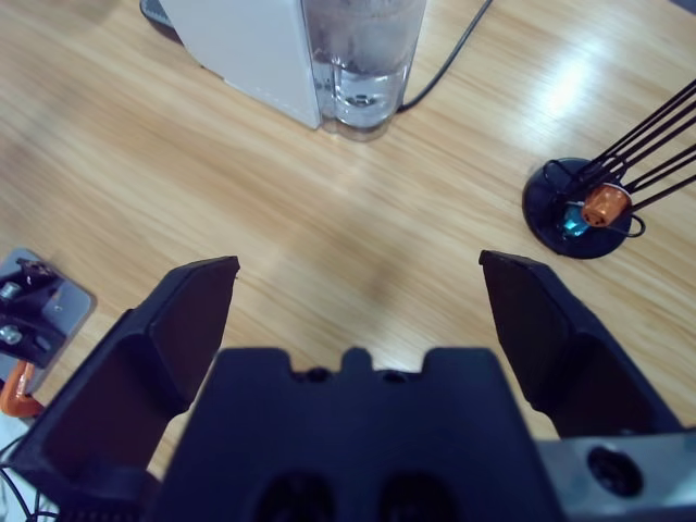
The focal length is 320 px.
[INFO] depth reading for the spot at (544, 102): 36.4 cm
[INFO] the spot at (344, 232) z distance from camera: 33.3 cm
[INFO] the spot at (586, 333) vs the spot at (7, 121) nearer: the spot at (586, 333)
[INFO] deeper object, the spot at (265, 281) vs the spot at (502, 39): the spot at (502, 39)
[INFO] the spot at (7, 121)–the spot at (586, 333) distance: 58.0 cm
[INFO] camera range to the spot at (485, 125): 35.8 cm
